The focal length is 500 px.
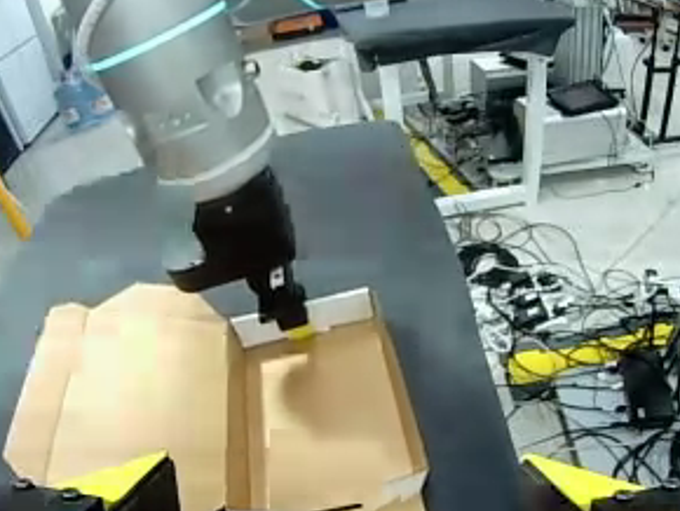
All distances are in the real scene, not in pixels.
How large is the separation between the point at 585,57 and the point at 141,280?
6.264ft

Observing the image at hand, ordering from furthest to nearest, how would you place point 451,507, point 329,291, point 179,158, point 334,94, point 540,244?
1. point 334,94
2. point 540,244
3. point 329,291
4. point 451,507
5. point 179,158

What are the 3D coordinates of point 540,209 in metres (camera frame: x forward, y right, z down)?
(1.804, 0.773, -0.185)

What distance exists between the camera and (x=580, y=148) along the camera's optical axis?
1.779 metres

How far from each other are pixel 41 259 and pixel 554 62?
1.946 metres

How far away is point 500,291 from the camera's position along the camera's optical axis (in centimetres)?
145.9

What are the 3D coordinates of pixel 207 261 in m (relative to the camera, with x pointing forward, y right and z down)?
(0.367, -0.100, 0.004)

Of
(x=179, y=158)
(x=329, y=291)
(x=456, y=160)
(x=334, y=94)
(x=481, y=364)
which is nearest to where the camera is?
(x=179, y=158)

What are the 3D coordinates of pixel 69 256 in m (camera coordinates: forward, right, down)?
(0.687, -0.419, -0.003)

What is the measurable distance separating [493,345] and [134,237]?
101.0 cm

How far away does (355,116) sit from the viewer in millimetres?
2448

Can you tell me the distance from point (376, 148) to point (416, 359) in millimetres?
406

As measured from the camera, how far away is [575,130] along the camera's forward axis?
172.3 centimetres

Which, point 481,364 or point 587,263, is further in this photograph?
point 587,263

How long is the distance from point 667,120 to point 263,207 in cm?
233.6

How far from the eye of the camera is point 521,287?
1.457m

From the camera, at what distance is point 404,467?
1.184 ft

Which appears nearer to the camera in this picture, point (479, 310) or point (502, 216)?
point (479, 310)

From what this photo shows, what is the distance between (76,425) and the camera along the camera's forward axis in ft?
1.087

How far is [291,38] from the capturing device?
13.442 feet

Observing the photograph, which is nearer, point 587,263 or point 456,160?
point 587,263

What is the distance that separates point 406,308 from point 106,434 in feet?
1.010

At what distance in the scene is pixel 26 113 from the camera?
3524 mm
